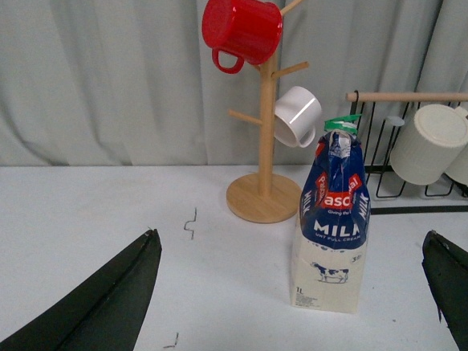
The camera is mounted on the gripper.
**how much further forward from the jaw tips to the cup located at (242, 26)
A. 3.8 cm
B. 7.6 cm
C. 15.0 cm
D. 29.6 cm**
D

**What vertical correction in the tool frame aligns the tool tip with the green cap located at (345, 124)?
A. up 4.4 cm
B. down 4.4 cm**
B

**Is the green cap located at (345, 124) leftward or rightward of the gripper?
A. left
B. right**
B

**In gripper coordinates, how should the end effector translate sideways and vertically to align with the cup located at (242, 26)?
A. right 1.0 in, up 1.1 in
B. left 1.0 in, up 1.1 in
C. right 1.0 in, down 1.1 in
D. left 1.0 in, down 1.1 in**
B

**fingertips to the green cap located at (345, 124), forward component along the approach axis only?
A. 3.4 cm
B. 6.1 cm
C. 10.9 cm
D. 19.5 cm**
D

